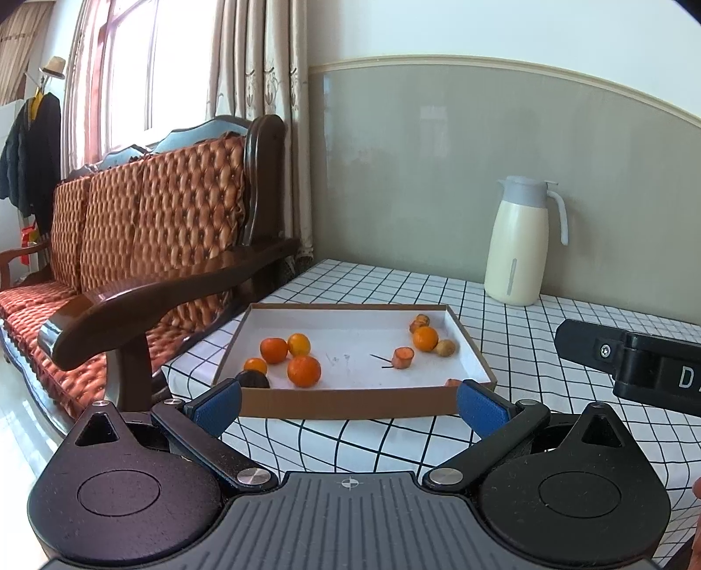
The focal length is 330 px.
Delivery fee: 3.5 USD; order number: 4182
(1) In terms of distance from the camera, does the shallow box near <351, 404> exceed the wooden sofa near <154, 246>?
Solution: No.
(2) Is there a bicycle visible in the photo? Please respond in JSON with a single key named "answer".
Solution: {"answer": "no"}
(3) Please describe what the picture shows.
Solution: The picture shows a two-fingered gripper in front of a shallow box of fruit and other small items on a checked tablecloth, with a tufted sofa to the left and a pale jug behind.
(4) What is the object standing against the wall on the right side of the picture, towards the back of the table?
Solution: It is a cream-coloured jug with a grey lid and handle.
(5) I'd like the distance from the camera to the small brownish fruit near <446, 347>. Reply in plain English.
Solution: I'd say 46.3 cm.
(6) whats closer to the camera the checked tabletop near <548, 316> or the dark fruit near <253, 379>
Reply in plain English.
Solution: The nearer one is the dark fruit.
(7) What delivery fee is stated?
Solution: 3.5 USD
